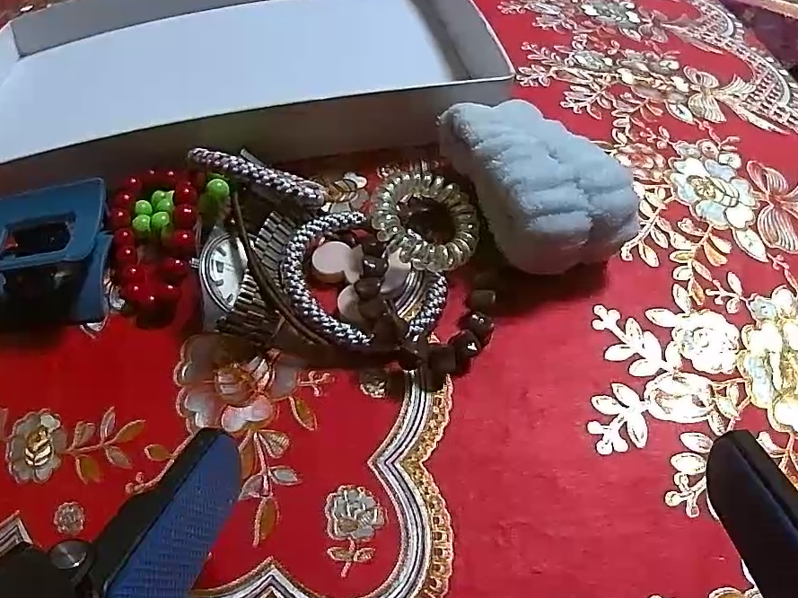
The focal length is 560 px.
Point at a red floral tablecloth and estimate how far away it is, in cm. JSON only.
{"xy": [533, 538], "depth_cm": 14.4}
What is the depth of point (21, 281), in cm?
16.5
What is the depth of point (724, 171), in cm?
26.3
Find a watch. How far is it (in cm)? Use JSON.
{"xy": [223, 268], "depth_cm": 16.9}
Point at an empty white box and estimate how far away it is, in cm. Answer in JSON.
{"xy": [210, 62], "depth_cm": 29.1}
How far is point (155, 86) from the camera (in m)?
0.272
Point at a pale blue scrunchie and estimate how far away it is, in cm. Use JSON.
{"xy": [542, 188], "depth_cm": 18.4}
